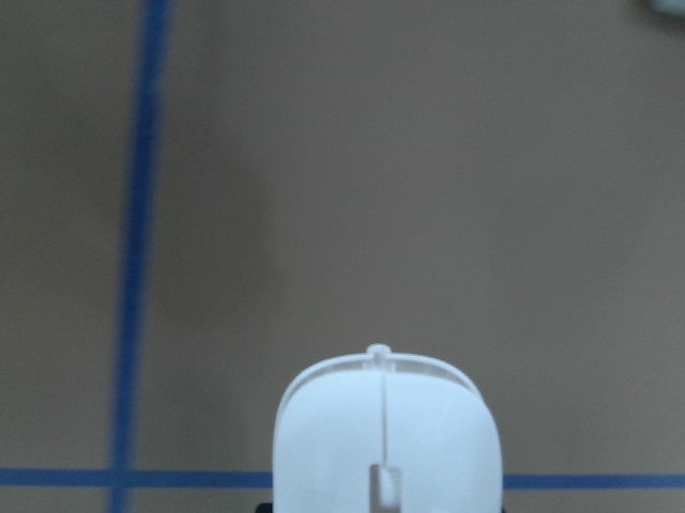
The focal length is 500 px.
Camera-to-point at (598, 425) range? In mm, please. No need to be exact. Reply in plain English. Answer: The picture puts the point at (598, 425) at a depth of 301 millimeters.
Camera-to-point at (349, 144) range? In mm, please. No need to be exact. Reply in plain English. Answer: The picture puts the point at (349, 144) at a depth of 239 millimeters.
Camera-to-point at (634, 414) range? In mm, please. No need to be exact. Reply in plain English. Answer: The picture puts the point at (634, 414) at a depth of 303 millimeters.
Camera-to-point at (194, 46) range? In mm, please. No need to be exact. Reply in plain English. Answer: The picture puts the point at (194, 46) at a depth of 217 millimeters.
